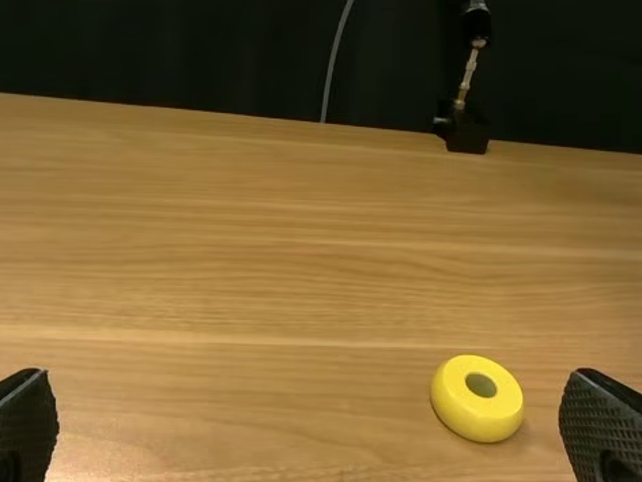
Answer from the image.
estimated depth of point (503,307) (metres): 0.38
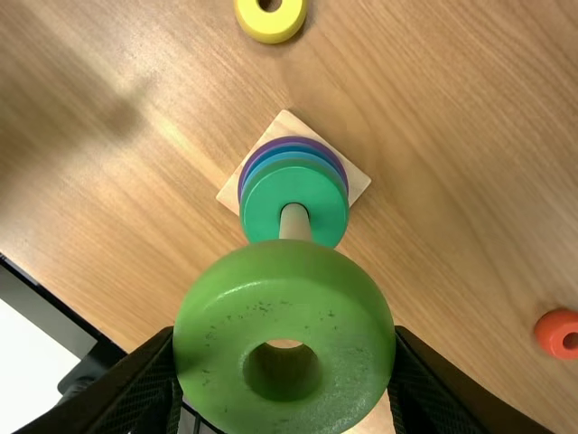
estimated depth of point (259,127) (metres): 0.27
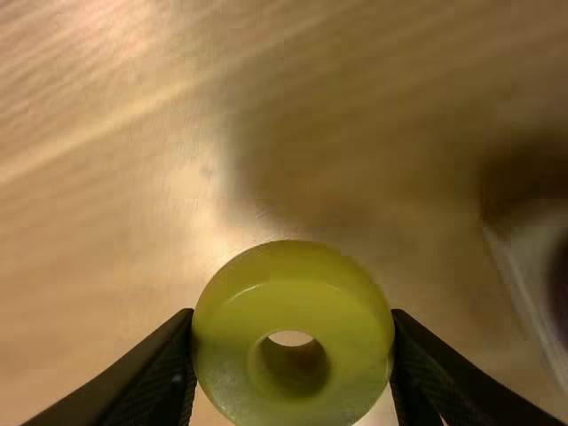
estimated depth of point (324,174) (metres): 0.13
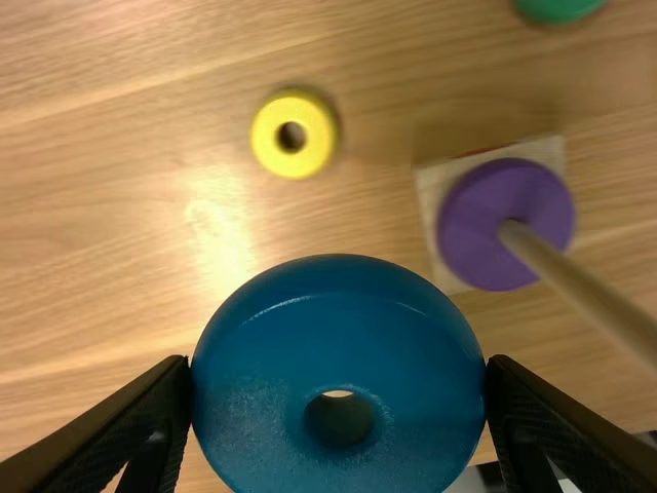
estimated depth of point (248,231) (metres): 0.26
